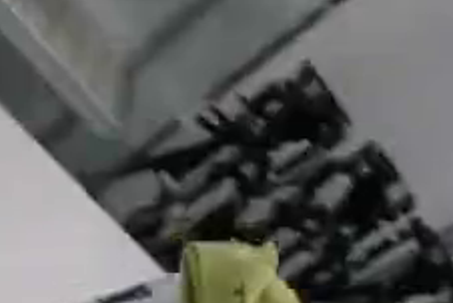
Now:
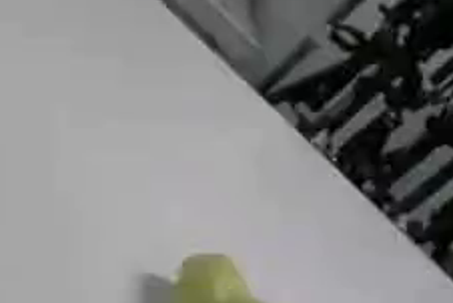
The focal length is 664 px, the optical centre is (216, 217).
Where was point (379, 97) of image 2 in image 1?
[230, 181]
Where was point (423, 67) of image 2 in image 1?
[273, 155]
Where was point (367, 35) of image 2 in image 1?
[231, 117]
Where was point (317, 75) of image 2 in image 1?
[181, 149]
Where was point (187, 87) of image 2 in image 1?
[15, 200]
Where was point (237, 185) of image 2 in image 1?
[44, 297]
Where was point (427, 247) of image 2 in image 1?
out of view
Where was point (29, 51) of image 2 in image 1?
out of view
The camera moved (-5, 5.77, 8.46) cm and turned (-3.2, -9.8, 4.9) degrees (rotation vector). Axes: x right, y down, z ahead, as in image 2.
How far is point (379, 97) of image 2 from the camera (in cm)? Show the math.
Match in image 1: (230, 181)
Lens distortion: small
Without the rotation = (230, 181) rotated by (3.2, 9.8, -4.9) degrees = (341, 137)
Shift in y = 137 - 97 = 40 px
Pixels from centre = 137 - 217 = -80 px
Depth = (focal length × move down - pixels from centre × move ahead) / shift = (664 × 5.77 - (-80) × 8.46) / 40 = (3831.28 - (-676.8)) / 40 = 4508.08 / 40 = 112.7 cm
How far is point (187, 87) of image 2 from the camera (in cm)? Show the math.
Match in image 1: (15, 200)
Lens distortion: small
Without the rotation = (15, 200) rotated by (3.2, 9.8, -4.9) degrees = (131, 176)
Shift in y = 176 - 87 = 89 px
Pixels from centre = 176 - 217 = -41 px
Depth = (focal length × move down - pixels from centre × move ahead) / shift = (664 × 5.77 - (-41) × 8.46) / 89 = (3831.28 - (-346.86)) / 89 = 4178.14 / 89 = 46.9 cm
